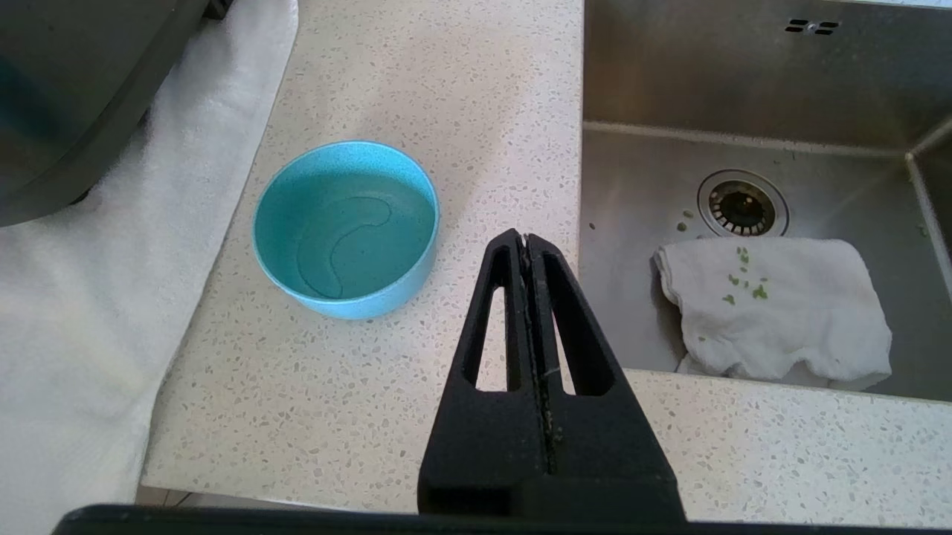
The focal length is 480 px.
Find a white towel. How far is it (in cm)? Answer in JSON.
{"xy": [112, 312], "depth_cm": 31.8}
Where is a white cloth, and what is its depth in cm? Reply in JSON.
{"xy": [773, 305], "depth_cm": 56.5}
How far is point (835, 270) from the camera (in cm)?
58.2
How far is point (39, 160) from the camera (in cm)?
26.7
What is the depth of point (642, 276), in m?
0.603
